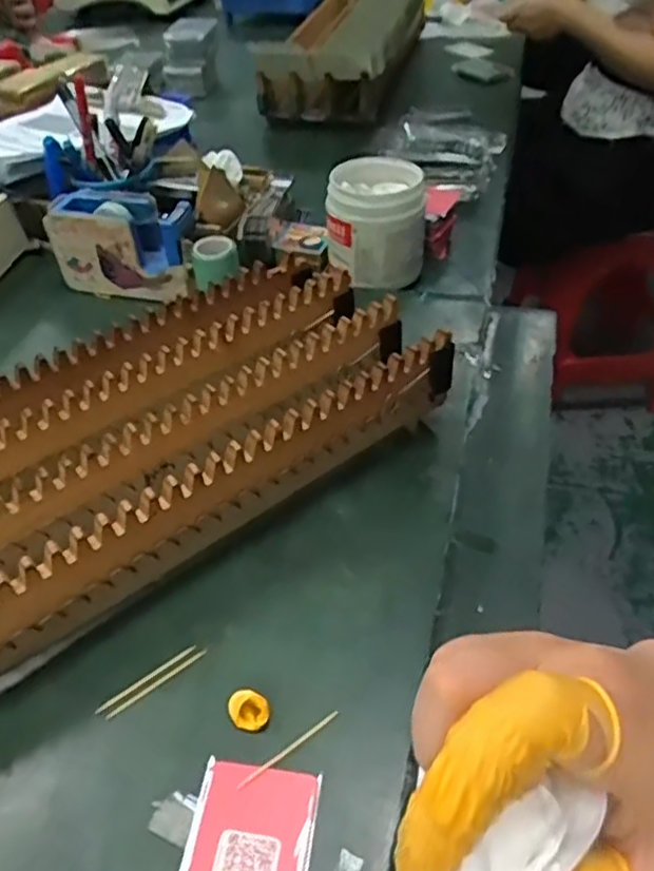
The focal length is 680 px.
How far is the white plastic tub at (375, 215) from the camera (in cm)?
68.1
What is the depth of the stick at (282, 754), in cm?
35.0
